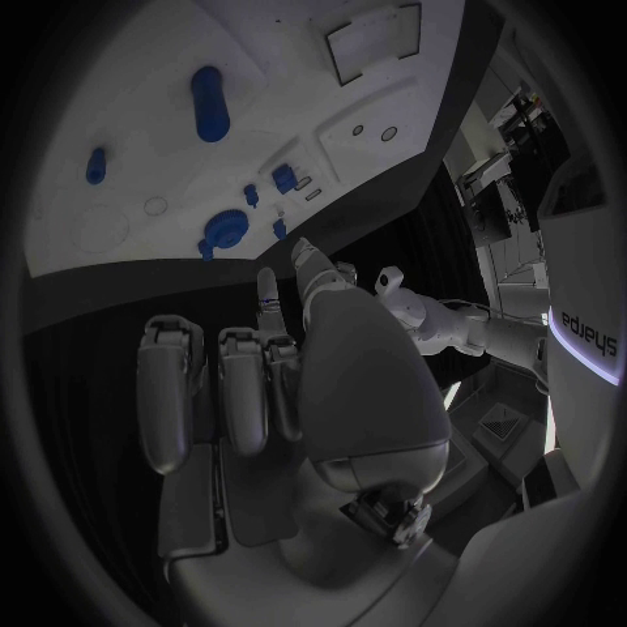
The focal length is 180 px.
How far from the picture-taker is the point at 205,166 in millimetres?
116

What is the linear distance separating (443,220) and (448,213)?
0.074 m

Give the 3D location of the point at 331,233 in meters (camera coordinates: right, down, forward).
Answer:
(0.059, -0.179, 0.470)

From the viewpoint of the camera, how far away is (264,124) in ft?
0.355

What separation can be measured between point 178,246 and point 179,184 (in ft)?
0.326

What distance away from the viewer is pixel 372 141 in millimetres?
164

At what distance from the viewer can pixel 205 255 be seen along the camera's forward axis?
0.712ft

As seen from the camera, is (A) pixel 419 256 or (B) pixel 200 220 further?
(A) pixel 419 256

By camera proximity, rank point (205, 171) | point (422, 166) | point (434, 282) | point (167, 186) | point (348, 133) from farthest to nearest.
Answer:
point (434, 282) > point (422, 166) > point (348, 133) > point (205, 171) > point (167, 186)

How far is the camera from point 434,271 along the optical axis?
1011mm

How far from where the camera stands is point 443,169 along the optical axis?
0.973m

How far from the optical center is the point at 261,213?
0.236 metres

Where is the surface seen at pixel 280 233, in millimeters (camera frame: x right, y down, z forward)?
(-51, -107, 279)

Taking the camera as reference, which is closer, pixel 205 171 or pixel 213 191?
pixel 205 171

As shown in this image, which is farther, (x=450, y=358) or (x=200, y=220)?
(x=450, y=358)

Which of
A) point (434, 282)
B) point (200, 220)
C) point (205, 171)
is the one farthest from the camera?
point (434, 282)

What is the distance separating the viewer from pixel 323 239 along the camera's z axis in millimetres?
495

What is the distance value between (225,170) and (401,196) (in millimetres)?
443

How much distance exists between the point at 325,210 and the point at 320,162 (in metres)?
0.144

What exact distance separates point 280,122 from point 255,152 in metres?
0.034

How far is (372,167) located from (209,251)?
0.266 meters

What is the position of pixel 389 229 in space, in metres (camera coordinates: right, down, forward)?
(0.529, -0.444, 1.040)

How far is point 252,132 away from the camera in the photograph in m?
0.111
